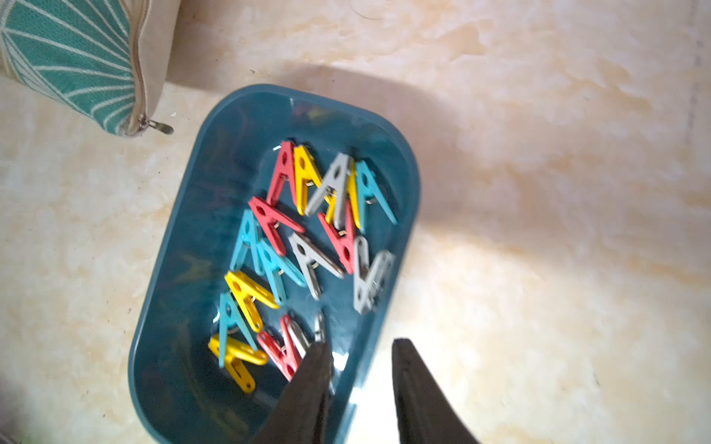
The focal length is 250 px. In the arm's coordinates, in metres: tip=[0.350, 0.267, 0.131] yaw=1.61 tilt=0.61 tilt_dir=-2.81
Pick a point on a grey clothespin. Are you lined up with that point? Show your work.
Grey clothespin: at (371, 282)
Spot straight below the gripper: (384, 320)
Offset right in the image ≈ -0.013 m
Offset up in the image ≈ 0.017 m
Image right, in the arm's axes = (cos(yaw), sin(yaw)) = (cos(1.61), sin(1.61)) = (-0.039, 0.999)
Image up, in the arm's axes = (-sin(yaw), cos(yaw)) = (-0.999, -0.039)
Move = offset right × image right + offset up × image up = -0.013 × (-0.039, 0.999) + 0.017 × (-0.999, -0.039) = (-0.016, -0.014) m
Goal = tip + move = (0.350, 0.267) + (-0.016, -0.014) = (0.334, 0.253) m
Distance to move = √((-0.016)² + (-0.014)²) = 0.021 m
Lined up (within 0.02 m)? 0.021 ≥ 0.02, so no
